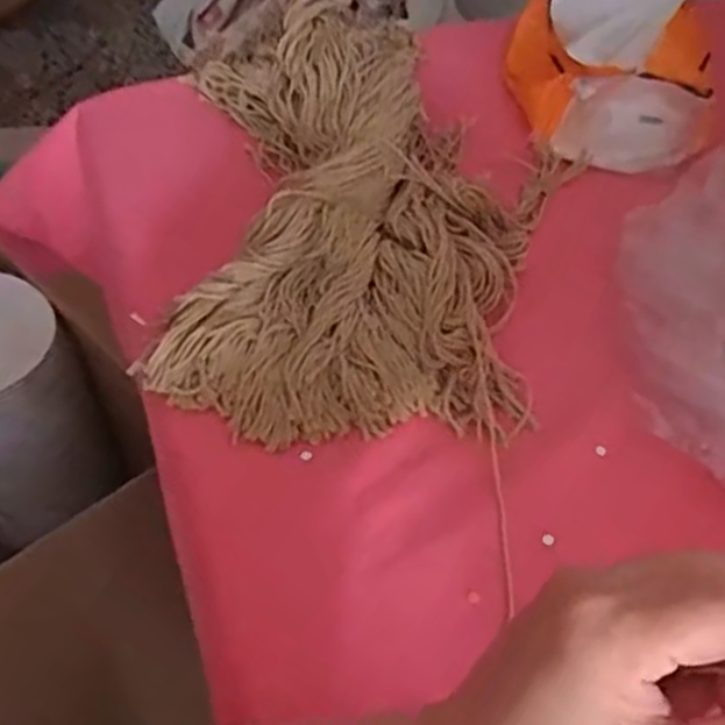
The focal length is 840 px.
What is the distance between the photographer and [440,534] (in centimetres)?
37.8

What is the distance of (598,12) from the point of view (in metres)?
0.55

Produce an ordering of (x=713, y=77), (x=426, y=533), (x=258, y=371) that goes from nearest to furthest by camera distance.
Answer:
(x=426, y=533), (x=258, y=371), (x=713, y=77)

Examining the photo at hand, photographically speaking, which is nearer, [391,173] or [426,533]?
[426,533]

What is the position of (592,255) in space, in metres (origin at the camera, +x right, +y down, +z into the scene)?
(0.148, -0.069, 0.535)

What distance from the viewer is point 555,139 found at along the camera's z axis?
0.55 metres

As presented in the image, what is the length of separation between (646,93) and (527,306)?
161 millimetres

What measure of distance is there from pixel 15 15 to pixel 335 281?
202.2 cm

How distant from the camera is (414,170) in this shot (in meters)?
0.49

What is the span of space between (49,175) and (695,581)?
0.53 m

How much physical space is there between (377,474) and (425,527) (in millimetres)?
36

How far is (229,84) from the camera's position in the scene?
0.56 m

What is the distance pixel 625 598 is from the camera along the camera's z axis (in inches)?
8.39

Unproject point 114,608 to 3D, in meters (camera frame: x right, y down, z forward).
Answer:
(-0.218, 0.217, 0.756)

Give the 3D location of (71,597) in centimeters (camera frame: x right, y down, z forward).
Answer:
(-24.6, 20.0, 72.9)

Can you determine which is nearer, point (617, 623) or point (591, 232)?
point (617, 623)

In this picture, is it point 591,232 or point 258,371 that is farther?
point 591,232

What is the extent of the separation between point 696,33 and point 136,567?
0.61 metres

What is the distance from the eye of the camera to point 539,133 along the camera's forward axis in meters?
0.55

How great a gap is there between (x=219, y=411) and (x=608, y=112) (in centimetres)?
32.3

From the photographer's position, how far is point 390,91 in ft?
1.68

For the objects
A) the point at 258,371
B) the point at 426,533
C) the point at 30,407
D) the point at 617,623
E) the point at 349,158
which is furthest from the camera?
the point at 30,407

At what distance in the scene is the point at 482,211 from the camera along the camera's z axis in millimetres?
488
